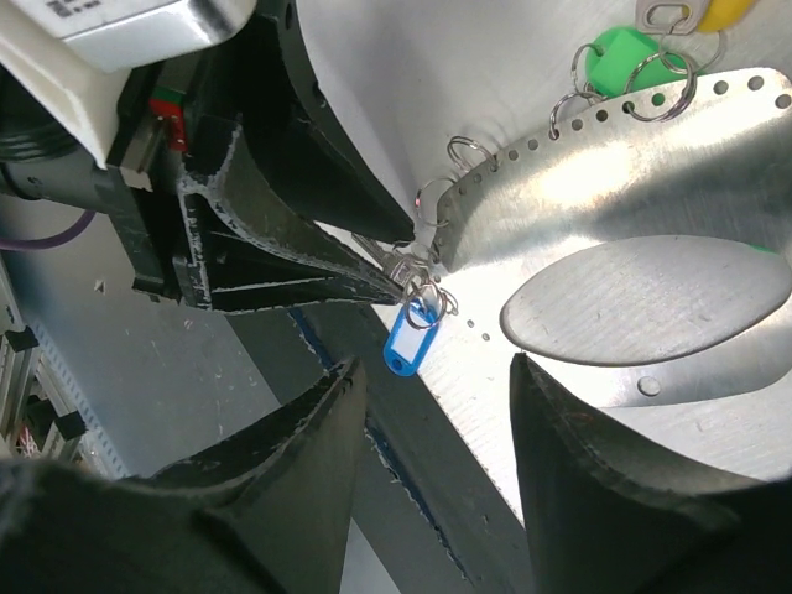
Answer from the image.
From the fingertips, the distance to the blue tag at pixel (408,340) comes to 13.3 centimetres.
The forward offset of the green tag at pixel (628,46) from the gripper's fingertips along the gripper's pointing direction is 10.3 centimetres.
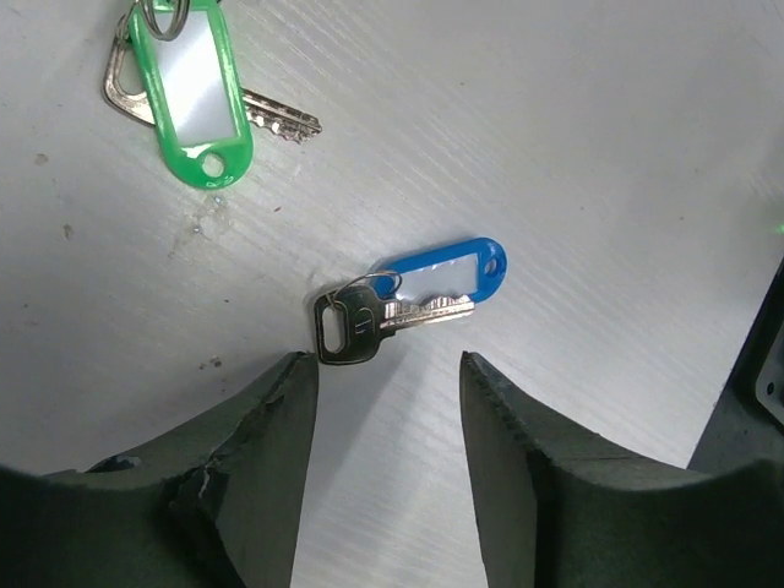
From the fingertips, the distance to the green tag at pixel (186,66) comes to 8.9 centimetres.
The forward offset of the blue tag at pixel (453,270) from the gripper's fingertips along the gripper's pointing direction is 3.4 centimetres.
